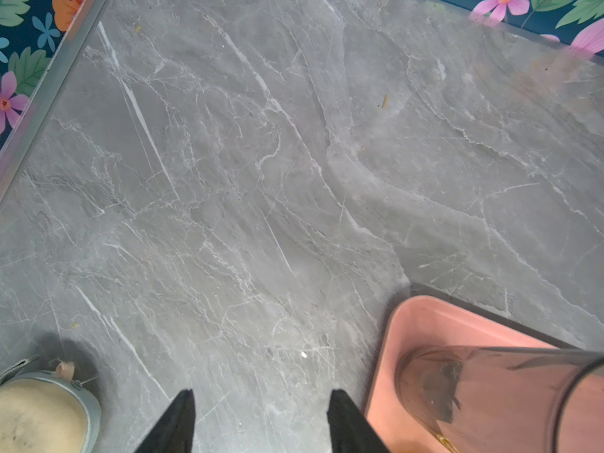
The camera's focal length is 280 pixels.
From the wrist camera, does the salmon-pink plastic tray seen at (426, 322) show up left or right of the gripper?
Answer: right
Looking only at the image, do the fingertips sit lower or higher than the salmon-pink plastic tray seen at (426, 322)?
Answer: lower
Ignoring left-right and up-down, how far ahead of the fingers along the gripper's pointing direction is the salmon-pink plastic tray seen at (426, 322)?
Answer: around 0.133 meters
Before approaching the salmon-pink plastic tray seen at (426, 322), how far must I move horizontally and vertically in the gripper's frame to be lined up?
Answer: right by 0.145 meters and down by 0.082 meters
